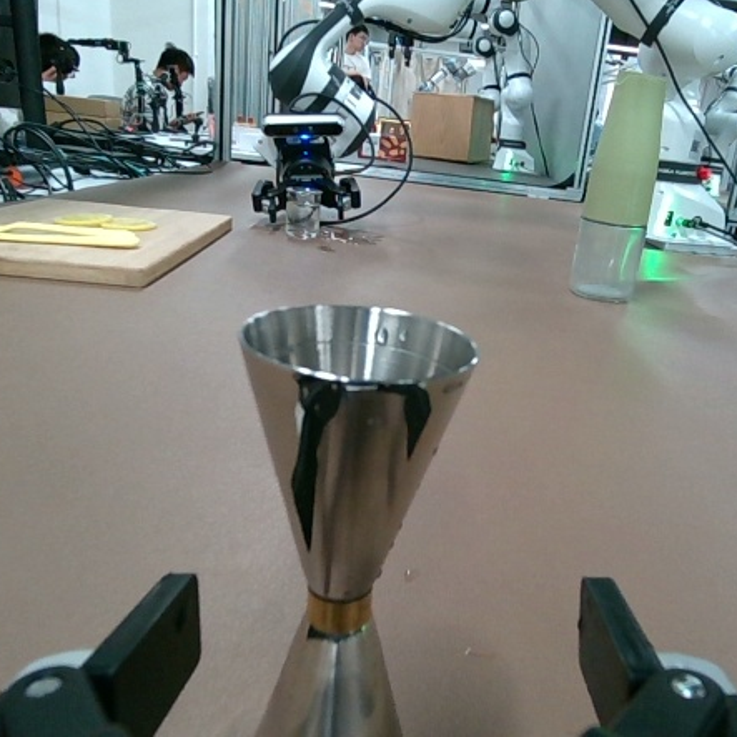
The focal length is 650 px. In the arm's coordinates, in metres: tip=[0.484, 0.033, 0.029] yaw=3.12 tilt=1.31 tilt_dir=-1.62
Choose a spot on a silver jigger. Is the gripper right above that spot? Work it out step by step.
Silver jigger: pixel (358, 386)
Where the gripper would land: (392, 588)
Offset right in the image ≈ -0.009 m
Offset up in the image ≈ -0.027 m (measured parallel to the ground, though from here the point appears above the landing spot)
Image right, in the arm's axes = (cos(yaw), sin(yaw)) = (cos(3.12), sin(3.12)) = (-1.000, 0.022)
Image up, in the arm's axes = (-sin(yaw), cos(yaw)) = (-0.022, -1.000)
Move = offset right · image right + offset up · image up = -0.009 · (-1.000, 0.022) + (-0.027) · (-0.022, -1.000) = (0.010, 0.027) m
New position = tip + move = (0.484, 0.033) + (0.010, 0.027) = (0.494, 0.060) m
Length of the move = √(0.010² + 0.027²) = 0.029 m
Lined up (within 0.02 m)? 0.029 ≥ 0.02, so no
